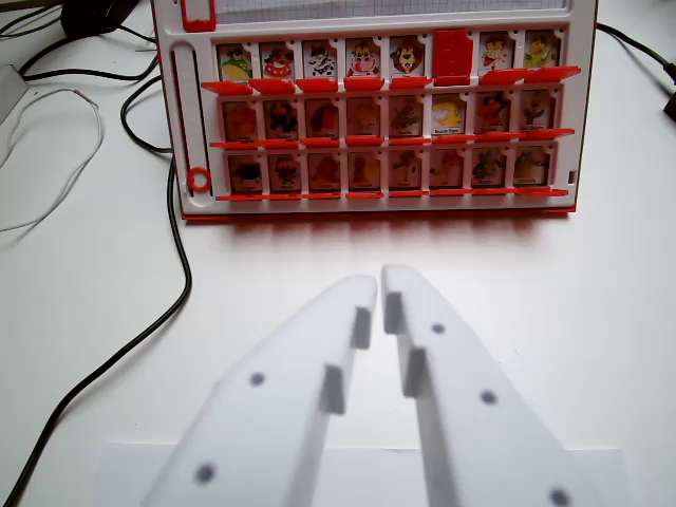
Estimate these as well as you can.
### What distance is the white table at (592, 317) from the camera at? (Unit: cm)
Close to 23.7 cm.

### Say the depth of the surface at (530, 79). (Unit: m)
Roughly 0.250 m.

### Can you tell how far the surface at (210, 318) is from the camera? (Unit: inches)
Somewhere near 9.8 in.

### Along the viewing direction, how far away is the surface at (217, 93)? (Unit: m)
Approximately 0.267 m.

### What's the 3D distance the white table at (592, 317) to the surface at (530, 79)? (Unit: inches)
About 6.4 in, straight-line.

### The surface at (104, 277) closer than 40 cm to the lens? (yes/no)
yes

